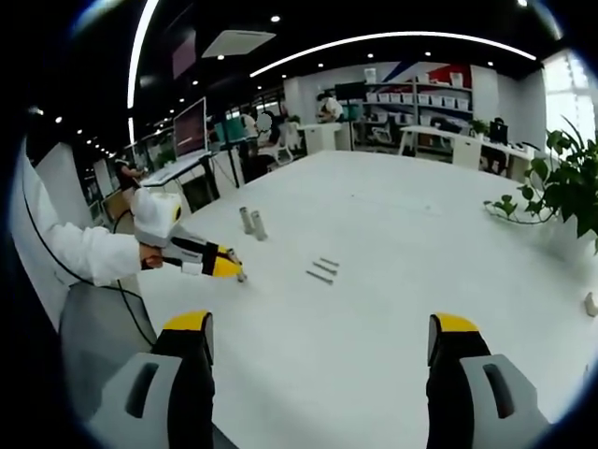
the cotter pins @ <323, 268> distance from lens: 33.7 cm
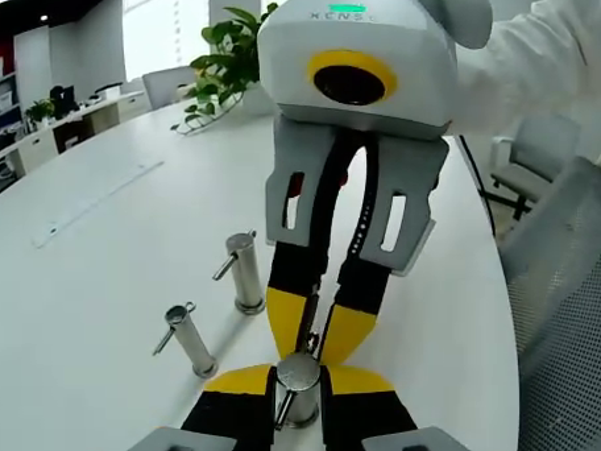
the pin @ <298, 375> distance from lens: 11.4 cm
